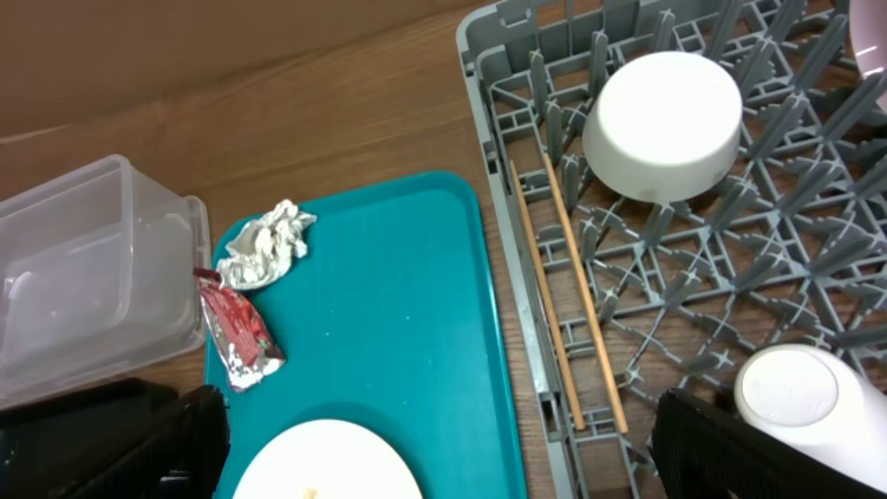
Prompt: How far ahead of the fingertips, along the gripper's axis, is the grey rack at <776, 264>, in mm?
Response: 209 millimetres

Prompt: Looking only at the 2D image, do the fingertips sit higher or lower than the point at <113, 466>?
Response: higher

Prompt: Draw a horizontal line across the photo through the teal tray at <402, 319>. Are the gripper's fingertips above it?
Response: no

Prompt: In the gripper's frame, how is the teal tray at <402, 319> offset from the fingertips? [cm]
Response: left 3.7 centimetres / down 16.9 centimetres / forward 29.0 centimetres

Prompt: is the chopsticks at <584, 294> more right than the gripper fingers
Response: yes

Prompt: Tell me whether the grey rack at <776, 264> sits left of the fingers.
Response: no

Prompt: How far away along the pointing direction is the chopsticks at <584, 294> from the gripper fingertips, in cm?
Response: 24.5 centimetres

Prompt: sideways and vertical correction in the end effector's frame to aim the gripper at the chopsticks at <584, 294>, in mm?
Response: right 116 millimetres / down 115 millimetres

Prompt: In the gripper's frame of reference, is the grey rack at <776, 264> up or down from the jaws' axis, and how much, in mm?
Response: down 68 millimetres

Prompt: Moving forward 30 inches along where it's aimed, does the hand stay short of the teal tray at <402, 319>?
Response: no

